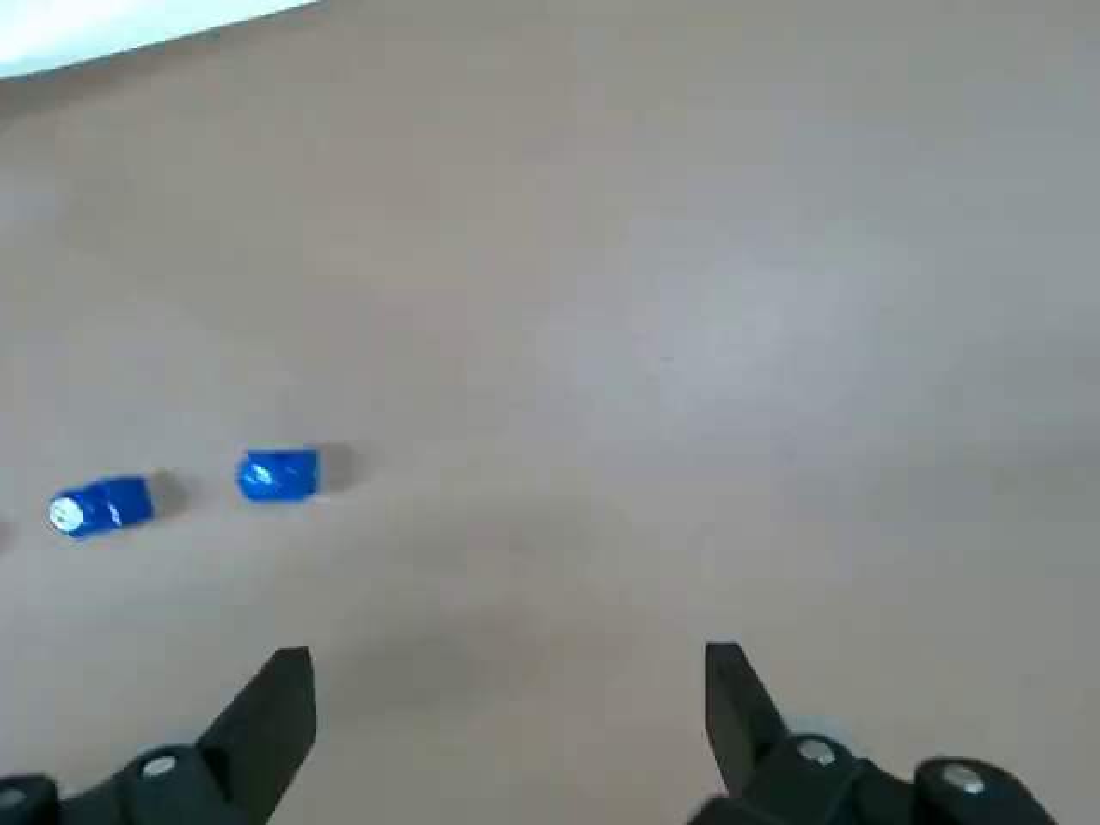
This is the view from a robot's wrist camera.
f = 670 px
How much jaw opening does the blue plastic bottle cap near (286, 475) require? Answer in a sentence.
The true width of the blue plastic bottle cap near (286, 475) is 3.0 centimetres.
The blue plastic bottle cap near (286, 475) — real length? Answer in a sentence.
The object referred to as the blue plastic bottle cap near (286, 475) is roughly 4.6 centimetres long.
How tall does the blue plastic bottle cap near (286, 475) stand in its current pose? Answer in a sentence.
In this pose, the height of the blue plastic bottle cap near (286, 475) is 6.0 centimetres.
